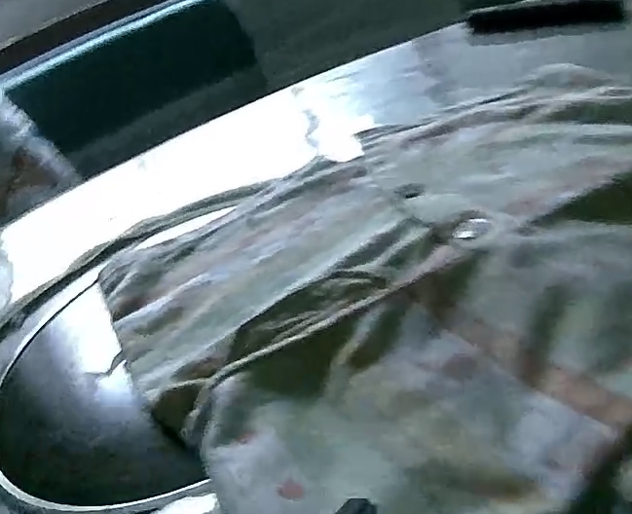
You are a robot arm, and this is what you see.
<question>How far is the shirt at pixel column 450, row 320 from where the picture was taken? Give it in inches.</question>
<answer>Roughly 9.6 in.</answer>
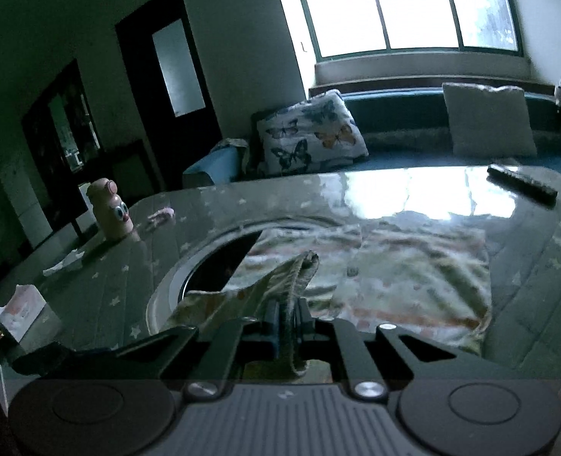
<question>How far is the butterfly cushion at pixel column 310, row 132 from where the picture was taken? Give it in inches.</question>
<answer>Roughly 64.4 in.</answer>
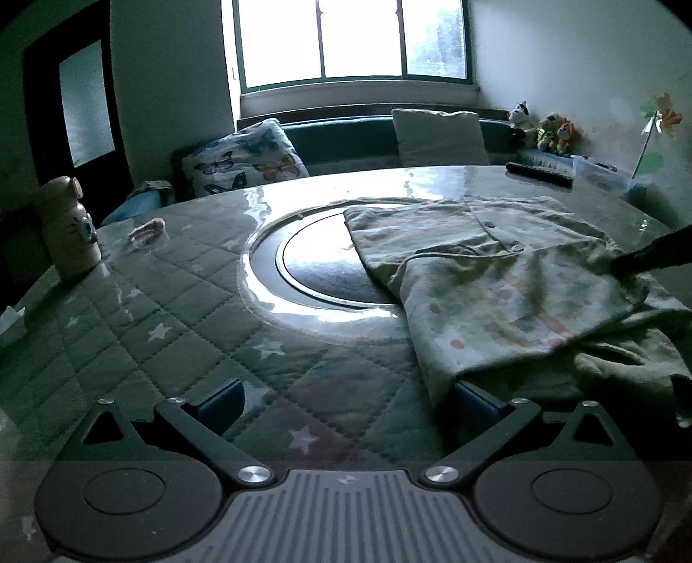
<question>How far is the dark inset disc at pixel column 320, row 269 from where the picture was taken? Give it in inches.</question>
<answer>Roughly 12.1 in.</answer>
